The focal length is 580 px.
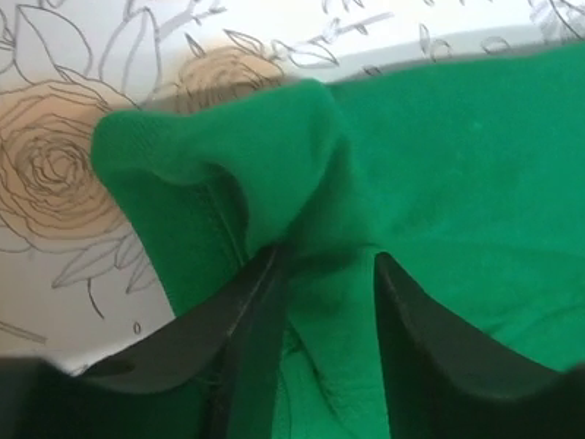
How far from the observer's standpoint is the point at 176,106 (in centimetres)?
13.5

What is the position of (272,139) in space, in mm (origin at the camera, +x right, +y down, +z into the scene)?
(-4, -18, 132)

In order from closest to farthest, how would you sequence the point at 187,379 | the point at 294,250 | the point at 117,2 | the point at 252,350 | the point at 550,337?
the point at 187,379 → the point at 252,350 → the point at 117,2 → the point at 294,250 → the point at 550,337

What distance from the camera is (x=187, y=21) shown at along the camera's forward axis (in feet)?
0.422

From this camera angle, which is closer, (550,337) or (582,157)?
(582,157)

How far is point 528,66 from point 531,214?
0.043 m

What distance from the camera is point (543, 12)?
0.149 meters

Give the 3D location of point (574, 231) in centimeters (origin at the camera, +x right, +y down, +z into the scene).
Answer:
(8.7, 0.4, 17.2)

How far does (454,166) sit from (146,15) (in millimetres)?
85

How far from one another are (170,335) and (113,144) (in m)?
0.056

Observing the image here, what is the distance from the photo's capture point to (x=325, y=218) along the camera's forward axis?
146 millimetres

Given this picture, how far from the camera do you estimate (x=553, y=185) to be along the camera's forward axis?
0.163m

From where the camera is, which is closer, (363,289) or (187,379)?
(187,379)

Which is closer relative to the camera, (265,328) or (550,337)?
(265,328)

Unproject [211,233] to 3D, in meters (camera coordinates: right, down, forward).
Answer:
(-0.020, 0.003, 0.144)

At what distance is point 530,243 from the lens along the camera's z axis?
0.168m

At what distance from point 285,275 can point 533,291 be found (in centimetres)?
8.4

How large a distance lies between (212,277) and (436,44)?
0.273 ft

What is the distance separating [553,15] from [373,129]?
62mm

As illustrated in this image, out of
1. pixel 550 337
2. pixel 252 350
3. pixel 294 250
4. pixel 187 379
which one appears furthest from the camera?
pixel 550 337

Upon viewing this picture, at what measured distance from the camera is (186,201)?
13.9 centimetres

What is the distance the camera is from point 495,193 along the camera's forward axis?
0.157 m

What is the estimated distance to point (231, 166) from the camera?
0.424 ft
